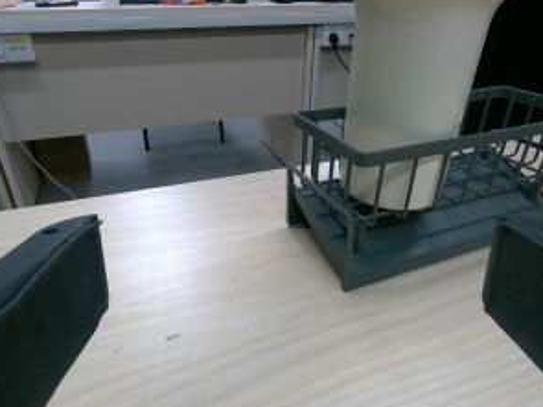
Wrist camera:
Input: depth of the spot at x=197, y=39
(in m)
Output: 1.408 meters
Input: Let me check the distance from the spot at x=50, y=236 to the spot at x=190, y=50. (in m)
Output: 1.472 meters
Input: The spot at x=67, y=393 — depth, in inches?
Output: 8.4 inches
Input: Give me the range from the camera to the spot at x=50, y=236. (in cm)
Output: 7.8 centimeters
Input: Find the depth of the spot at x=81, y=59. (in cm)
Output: 130.3 centimeters
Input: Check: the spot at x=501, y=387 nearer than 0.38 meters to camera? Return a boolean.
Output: true
